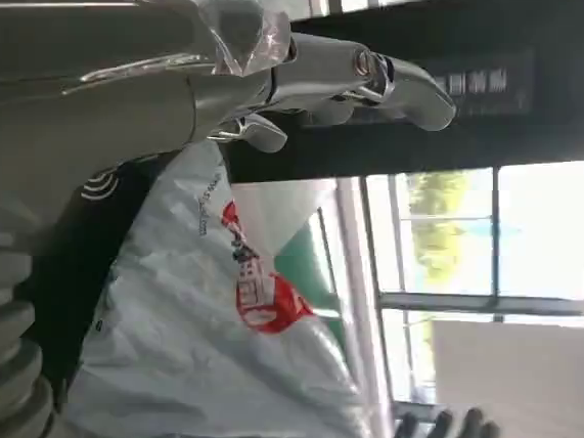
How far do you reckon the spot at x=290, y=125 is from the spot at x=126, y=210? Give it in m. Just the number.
0.166
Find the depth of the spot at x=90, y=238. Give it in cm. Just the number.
34.2
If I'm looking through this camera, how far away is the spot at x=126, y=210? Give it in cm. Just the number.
38.1
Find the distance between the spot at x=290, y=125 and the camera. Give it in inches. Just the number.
16.9
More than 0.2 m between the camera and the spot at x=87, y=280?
yes
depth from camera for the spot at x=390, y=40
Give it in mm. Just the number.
365
